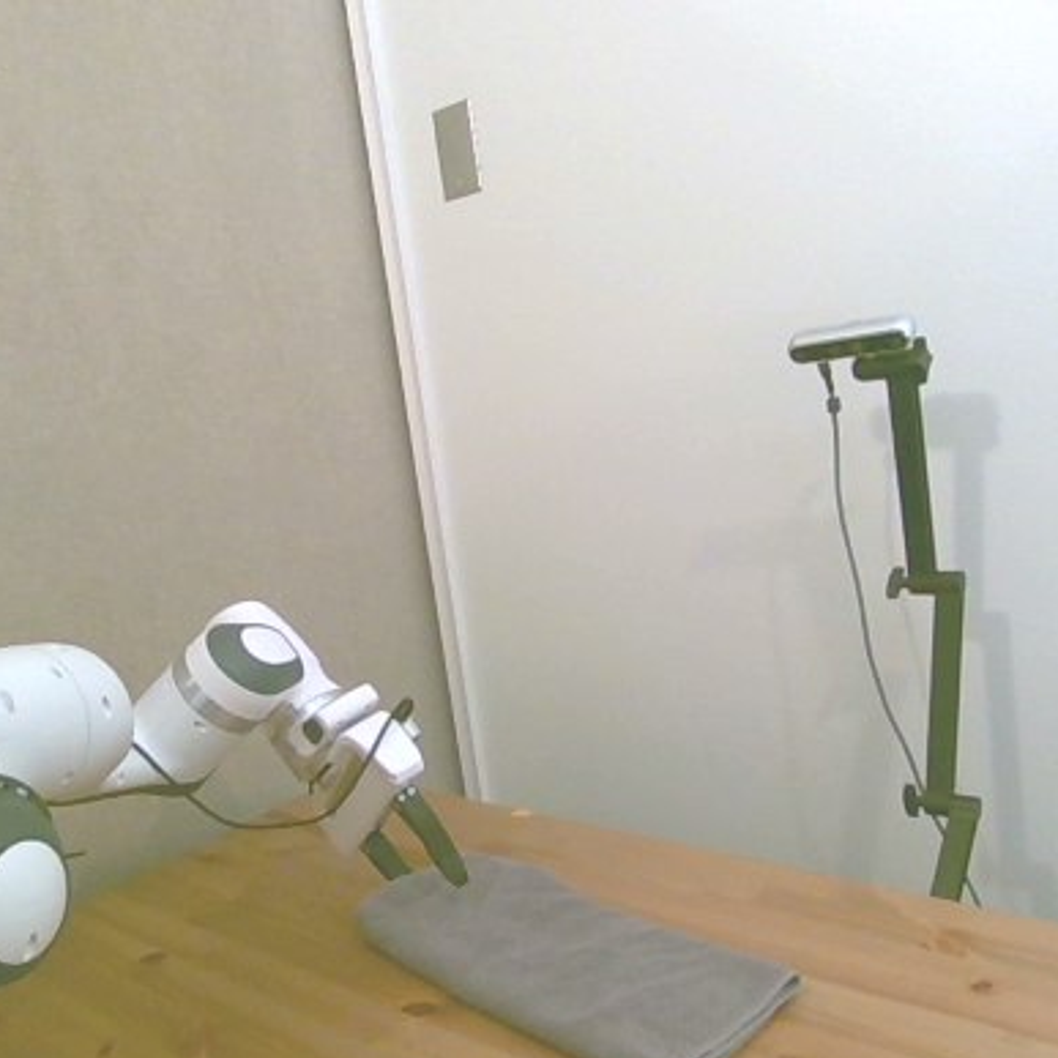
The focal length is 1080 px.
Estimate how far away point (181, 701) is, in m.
0.952
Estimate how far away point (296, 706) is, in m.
1.025
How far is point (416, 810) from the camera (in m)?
0.986
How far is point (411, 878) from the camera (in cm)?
105.8
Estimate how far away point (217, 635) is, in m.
0.956
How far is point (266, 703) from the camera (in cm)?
96.7
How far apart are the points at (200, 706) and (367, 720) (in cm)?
14.6
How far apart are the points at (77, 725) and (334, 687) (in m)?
0.337
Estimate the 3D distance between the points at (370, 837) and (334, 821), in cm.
4.4
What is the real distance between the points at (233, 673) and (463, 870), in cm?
27.1
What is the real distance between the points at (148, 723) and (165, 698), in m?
0.029
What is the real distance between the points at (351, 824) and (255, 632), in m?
0.214
